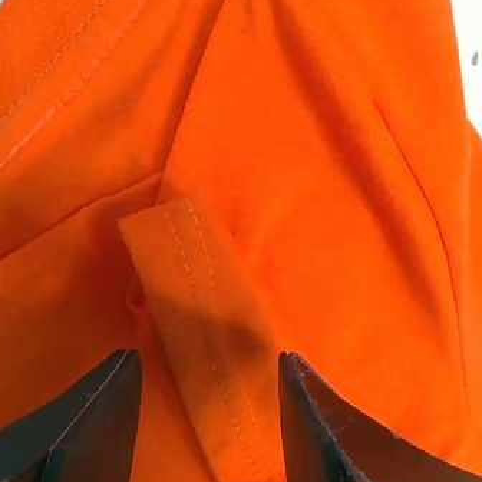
Please find the distance between the orange cloth at [202, 152] and the gripper's fingertips. Answer in centimetres.
5.9 cm
